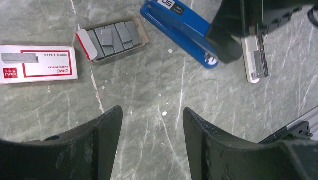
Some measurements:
Sighting down the gripper, is the staples at [112, 36] within 20 mm of that line? Reply YES or NO.
Answer:
NO.
if the hand moves 280 mm straight ahead, does it still fall short of the small open cardboard tray at [144, 37]
Reply YES or NO.
Answer:
NO.
from the fingertips, is the pale bar at [256, 62] under 100 mm away
Reply YES or NO.
Answer:
NO.
59 mm forward along the gripper axis — would that still leave it short of the box at [37, 64]? Reply YES or NO.
Answer:
NO.
